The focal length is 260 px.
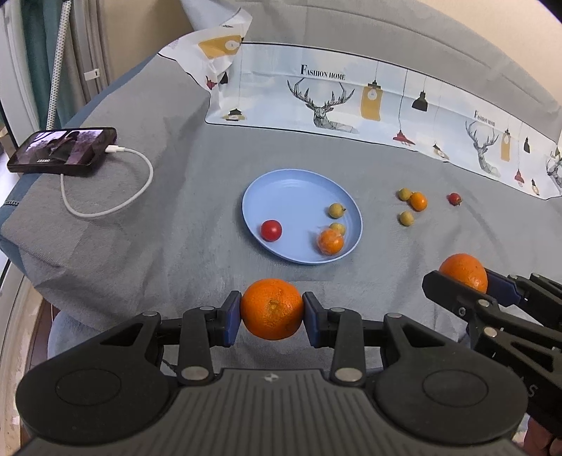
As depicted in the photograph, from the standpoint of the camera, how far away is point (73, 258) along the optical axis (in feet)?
0.596

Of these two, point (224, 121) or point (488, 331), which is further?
point (224, 121)

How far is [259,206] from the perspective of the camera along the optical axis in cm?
42.5

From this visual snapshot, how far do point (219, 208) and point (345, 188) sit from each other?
24.8 cm

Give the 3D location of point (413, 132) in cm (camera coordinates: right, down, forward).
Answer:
(43.3, -31.7, 68.2)

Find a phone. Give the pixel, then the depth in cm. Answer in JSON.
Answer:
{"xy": [63, 151], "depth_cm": 21.9}

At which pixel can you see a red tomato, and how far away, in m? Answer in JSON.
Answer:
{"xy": [270, 230], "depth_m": 0.381}

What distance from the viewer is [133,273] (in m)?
0.264

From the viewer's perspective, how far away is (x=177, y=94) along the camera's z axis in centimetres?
40.2

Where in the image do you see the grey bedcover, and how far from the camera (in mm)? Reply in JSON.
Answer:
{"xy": [169, 182], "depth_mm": 376}

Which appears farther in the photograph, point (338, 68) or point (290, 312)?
point (338, 68)

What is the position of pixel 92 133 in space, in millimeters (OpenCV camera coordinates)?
(-219, -123, 243)

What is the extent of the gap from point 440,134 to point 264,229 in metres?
0.720

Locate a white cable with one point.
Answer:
(115, 209)

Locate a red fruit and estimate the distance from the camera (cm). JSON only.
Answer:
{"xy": [455, 198], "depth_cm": 51.9}

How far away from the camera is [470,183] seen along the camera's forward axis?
59.1 cm

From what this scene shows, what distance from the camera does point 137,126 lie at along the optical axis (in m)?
0.303

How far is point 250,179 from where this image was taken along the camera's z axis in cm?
47.5

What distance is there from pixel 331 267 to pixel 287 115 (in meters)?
0.451

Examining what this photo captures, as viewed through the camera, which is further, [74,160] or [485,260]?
[485,260]

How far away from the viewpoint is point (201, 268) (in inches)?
13.71

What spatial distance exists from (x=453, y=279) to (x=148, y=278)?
31.1 centimetres

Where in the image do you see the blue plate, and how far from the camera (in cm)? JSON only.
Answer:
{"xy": [277, 189], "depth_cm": 45.5}
